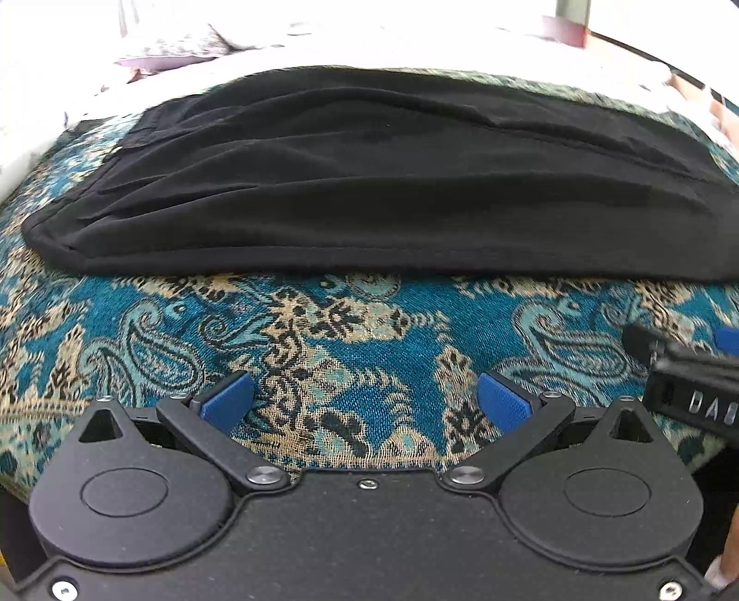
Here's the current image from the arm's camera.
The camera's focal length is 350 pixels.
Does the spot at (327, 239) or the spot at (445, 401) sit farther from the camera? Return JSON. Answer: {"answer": "spot at (327, 239)"}
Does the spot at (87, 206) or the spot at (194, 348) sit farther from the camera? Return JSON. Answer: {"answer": "spot at (87, 206)"}
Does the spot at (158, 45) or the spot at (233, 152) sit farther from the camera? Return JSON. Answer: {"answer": "spot at (158, 45)"}
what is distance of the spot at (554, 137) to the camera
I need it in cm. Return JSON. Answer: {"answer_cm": 28.9}
